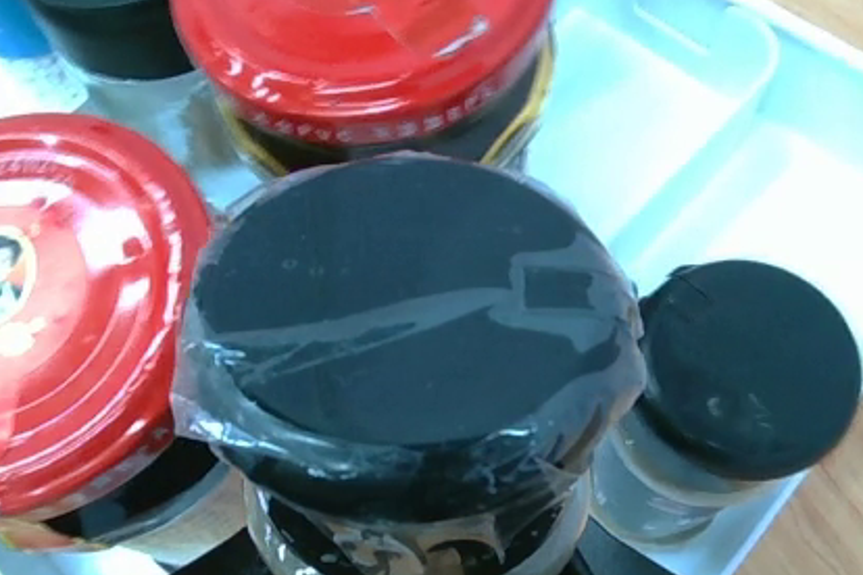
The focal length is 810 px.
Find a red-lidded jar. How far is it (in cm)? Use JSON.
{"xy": [353, 28], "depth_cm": 12.6}
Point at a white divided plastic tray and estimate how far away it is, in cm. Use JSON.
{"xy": [716, 128], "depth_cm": 23.3}
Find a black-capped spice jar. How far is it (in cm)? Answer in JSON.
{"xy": [409, 351], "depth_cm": 6.9}
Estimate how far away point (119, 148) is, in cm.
12.3
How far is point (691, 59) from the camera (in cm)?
27.0
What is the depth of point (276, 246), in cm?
7.6
